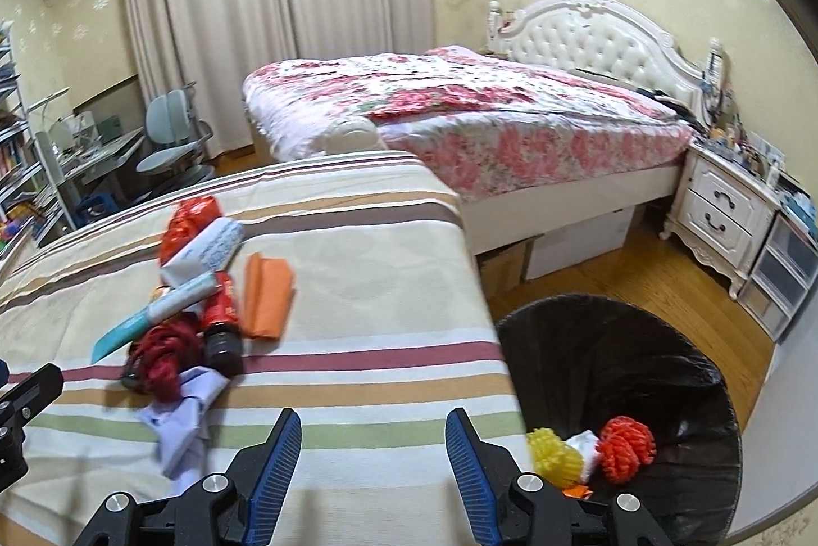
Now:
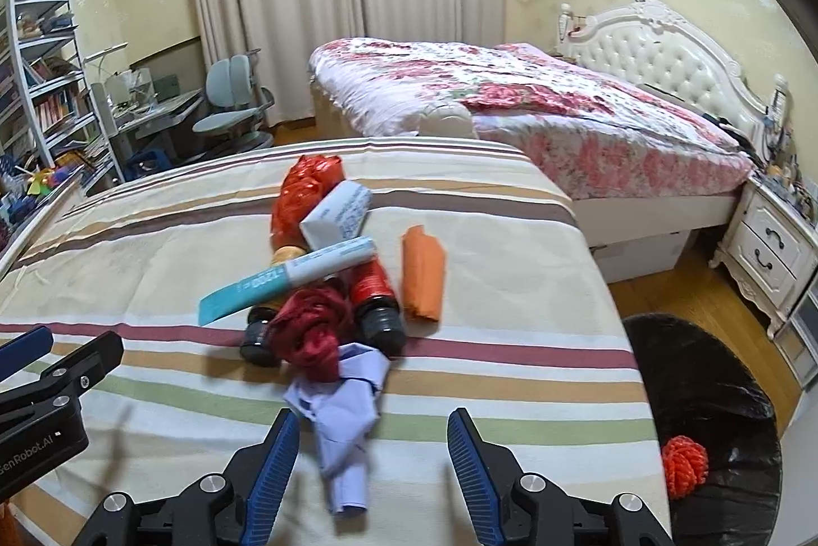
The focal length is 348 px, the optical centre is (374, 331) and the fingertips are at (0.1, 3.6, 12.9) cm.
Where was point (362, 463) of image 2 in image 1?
[198, 469]
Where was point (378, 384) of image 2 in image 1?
[206, 400]
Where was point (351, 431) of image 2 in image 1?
[178, 441]
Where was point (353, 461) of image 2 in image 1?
[188, 467]
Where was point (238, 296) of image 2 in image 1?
[116, 337]
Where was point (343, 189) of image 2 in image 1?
[213, 226]
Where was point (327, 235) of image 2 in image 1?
[191, 273]
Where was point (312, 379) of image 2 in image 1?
[160, 400]
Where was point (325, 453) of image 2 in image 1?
[163, 461]
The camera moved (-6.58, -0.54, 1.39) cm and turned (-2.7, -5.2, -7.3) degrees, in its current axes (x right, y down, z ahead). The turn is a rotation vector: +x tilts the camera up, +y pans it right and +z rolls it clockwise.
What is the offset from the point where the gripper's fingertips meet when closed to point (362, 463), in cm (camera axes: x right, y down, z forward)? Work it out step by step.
Same point in image 1: (198, 469)
Lens distortion: too large to triangulate
Estimated depth ≈ 12.0 cm
Right of the camera ≈ -0.4 cm
Down from the camera ≈ 4.8 cm
Offset = (right, down, depth) - fingertips = (-0.4, 4.8, 12.0) - (0.1, 3.6, 12.9) = (-0.5, 1.2, -0.9) cm
Is that point where the fingertips would close? yes
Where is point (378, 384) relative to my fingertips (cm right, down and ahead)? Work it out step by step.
Same point in image 1: (206, 400)
Lens distortion: too large to triangulate
Estimated depth ≈ 13.3 cm
Right of the camera = (x - centre x) * depth / focal length = (378 - 374) * 13.3 / 348 = 0.2 cm
Down from the camera = (y - centre y) * depth / focal length = (384 - 331) * 13.3 / 348 = 2.0 cm
Offset = (right, down, depth) - fingertips = (0.2, 2.0, 13.3) - (0.1, 3.6, 12.9) = (0.1, -1.6, 0.4) cm
Is that point where the fingertips would close? maybe
